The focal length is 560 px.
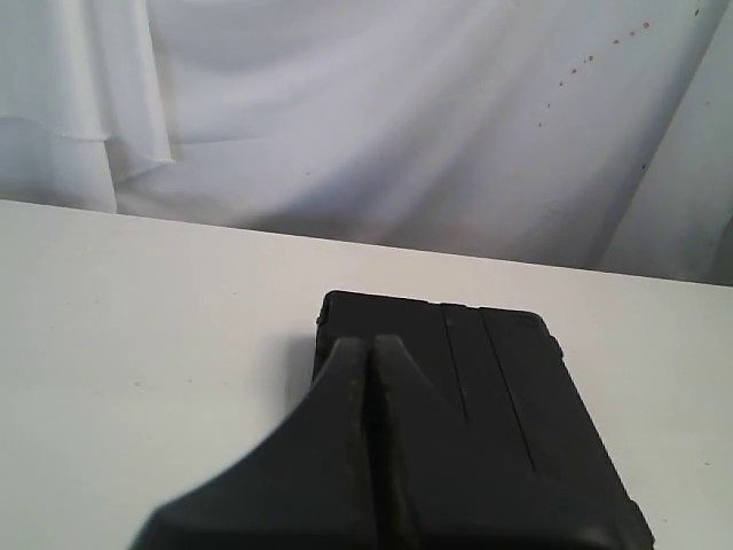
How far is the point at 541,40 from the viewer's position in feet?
2.682

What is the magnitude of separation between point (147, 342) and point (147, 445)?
122mm

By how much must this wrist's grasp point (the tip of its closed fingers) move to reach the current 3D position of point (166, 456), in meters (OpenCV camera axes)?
(-0.146, 0.119, 0.295)

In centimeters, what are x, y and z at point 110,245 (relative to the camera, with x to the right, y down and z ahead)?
(-29.4, -0.4, 65.6)

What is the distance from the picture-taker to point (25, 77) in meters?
0.751

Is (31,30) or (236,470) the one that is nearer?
(236,470)

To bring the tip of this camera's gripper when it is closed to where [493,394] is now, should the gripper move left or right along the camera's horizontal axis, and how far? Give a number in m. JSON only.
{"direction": "right", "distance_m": 0.095}

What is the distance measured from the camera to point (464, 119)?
860mm

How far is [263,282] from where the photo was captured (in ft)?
2.062

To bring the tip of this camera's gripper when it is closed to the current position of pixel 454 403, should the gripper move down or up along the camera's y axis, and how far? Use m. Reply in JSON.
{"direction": "down", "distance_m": 0.081}

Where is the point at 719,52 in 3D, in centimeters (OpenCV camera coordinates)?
(49.5, -27.5, 79.3)

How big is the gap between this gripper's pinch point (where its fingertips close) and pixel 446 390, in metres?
0.321

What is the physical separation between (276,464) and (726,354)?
0.688 metres

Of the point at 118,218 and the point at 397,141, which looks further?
the point at 397,141

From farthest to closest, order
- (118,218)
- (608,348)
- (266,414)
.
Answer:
1. (118,218)
2. (608,348)
3. (266,414)

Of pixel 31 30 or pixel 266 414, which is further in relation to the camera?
pixel 31 30

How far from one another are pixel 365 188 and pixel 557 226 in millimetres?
338

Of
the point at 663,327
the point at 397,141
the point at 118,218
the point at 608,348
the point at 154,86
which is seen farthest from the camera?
the point at 397,141

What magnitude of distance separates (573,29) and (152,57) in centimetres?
59.0

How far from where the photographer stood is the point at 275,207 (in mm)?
900

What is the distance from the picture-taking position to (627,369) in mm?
573

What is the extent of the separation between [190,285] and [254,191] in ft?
1.025

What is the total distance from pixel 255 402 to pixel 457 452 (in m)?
0.422

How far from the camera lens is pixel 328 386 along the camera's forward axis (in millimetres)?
93

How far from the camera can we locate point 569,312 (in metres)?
0.652

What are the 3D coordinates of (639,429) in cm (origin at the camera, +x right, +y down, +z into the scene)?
(24.2, 15.8, 50.1)

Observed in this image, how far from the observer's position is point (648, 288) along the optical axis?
2.387 ft
